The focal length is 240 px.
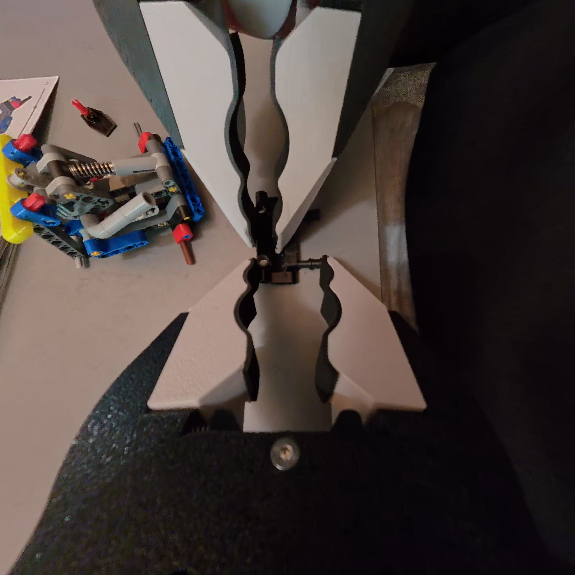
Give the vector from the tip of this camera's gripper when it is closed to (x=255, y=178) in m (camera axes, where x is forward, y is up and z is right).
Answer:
(0.015, 0.061, -0.022)

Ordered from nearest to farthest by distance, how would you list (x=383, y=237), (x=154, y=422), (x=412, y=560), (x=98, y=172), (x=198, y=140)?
1. (x=412, y=560)
2. (x=154, y=422)
3. (x=198, y=140)
4. (x=98, y=172)
5. (x=383, y=237)

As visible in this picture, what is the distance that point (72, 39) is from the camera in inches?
8.07

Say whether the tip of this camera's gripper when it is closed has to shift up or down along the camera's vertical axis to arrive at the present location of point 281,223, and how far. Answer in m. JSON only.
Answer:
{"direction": "up", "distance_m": 0.019}

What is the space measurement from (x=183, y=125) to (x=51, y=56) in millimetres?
236

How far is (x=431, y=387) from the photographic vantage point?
2.66 inches

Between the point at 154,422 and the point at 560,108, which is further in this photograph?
the point at 560,108

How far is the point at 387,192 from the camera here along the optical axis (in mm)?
162

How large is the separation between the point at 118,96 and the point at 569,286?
306 millimetres

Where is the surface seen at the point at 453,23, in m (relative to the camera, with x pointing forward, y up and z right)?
(0.153, 0.167, 0.105)

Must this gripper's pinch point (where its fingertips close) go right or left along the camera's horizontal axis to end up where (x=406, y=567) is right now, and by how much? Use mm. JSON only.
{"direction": "right", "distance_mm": 18}

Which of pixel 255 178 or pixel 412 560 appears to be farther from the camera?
pixel 255 178

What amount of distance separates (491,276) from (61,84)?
13.38 inches

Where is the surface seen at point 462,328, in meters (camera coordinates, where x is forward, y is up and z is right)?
(0.131, -0.022, 0.095)

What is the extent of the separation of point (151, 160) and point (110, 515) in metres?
0.146

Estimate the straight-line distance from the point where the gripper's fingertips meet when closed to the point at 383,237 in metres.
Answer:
0.065

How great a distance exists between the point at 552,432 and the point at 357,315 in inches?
4.13

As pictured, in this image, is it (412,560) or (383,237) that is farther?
(383,237)

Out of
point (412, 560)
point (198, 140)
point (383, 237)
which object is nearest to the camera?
point (412, 560)

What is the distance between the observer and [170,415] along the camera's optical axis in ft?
0.199

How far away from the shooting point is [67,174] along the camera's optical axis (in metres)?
0.115

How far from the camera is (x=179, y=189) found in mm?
145

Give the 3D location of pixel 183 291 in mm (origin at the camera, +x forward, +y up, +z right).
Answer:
(160, -3, -69)

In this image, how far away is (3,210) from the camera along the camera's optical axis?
110 millimetres

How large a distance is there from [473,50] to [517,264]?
0.459ft

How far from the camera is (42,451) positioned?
0.503 feet

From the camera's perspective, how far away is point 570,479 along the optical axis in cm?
10.4
